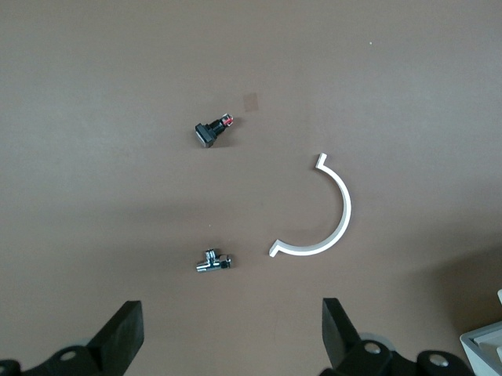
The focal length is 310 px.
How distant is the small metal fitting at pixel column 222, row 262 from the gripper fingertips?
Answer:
375 mm
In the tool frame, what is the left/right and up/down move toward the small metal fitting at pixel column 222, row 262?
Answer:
left by 45 mm; down by 93 mm
